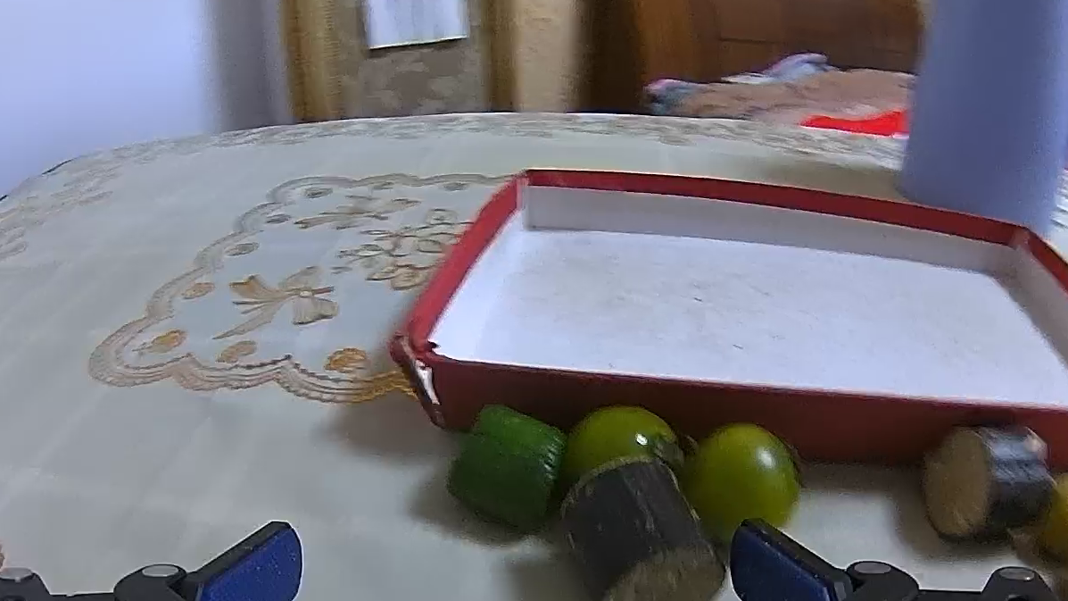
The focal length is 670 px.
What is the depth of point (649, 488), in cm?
16.1
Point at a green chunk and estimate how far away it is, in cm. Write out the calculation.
Position in the image: (506, 468)
Opposite edges: (488, 519), (529, 418)
Span in the image = sqrt((529 - 488)**2 + (519 - 418)**2) = 109 px
Physical span ~ 3.1 cm
Distance from the camera = focal length * physical span / span in the image = 670 * 3.1 / 109 = 19.1 cm
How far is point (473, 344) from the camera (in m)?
0.274
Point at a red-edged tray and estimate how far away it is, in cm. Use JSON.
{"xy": [863, 327], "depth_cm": 28.2}
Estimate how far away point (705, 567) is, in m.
0.150
